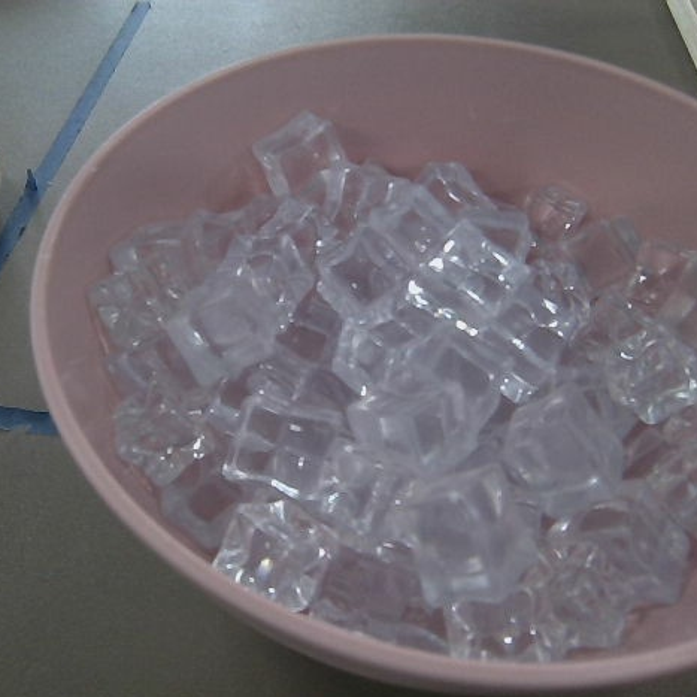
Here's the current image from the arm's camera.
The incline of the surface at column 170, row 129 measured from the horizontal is 71°.
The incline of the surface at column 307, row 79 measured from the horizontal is 67°.
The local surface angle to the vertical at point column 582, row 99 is 15°.
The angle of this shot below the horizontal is 50°.
